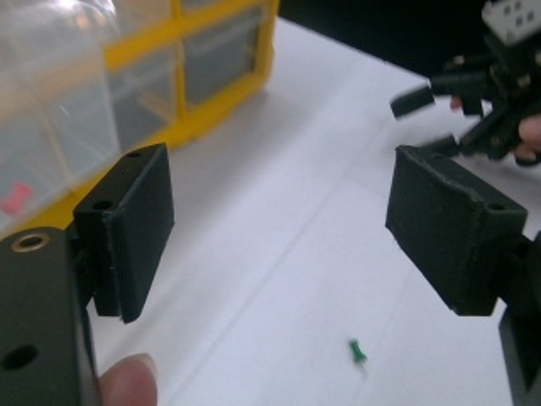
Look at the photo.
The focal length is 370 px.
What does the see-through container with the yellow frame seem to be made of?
It seems to be made of plastic.
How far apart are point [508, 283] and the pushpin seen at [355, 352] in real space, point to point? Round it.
Around 8 inches
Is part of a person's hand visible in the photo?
Yes, some fingertips are.
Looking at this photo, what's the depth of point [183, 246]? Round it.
Around 11 inches
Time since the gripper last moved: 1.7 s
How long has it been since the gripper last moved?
1.7 s
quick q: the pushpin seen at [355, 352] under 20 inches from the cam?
Yes
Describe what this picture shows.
A black gripper is open above a white surface with a small green pushpin on it, with a yellow-framed clear container at the upper left and part of another black device held at the right.
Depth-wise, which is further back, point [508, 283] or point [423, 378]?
Point [423, 378]
